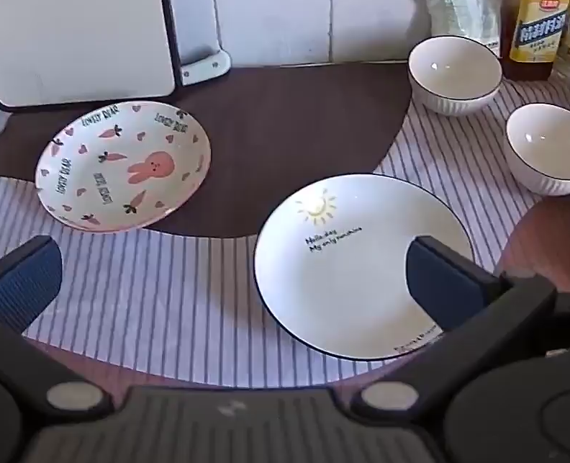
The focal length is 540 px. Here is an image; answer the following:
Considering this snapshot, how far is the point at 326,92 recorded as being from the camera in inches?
28.06

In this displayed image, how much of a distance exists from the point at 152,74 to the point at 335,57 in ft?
0.846

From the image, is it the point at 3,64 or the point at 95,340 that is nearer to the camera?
the point at 95,340

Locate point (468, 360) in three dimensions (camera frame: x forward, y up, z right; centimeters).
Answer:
(7.6, -2.0, 2.7)

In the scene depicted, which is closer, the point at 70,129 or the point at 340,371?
the point at 340,371

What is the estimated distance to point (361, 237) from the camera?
22.48 inches

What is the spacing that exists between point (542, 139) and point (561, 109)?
0.044 meters

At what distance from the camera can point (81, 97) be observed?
2.289 ft

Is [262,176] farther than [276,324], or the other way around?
[262,176]

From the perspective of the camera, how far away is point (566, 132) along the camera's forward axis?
584 millimetres

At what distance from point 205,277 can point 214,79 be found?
31.9 cm

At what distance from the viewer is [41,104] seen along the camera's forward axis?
70.0cm

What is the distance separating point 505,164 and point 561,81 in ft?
0.675

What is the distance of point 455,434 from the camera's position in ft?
0.197

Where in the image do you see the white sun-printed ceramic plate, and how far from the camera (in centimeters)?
[356,262], 55.9 centimeters

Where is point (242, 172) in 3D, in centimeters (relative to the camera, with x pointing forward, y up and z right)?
(63.0, 6.9, -5.0)

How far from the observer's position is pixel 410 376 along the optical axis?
0.072 meters

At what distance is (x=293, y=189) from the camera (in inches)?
24.05
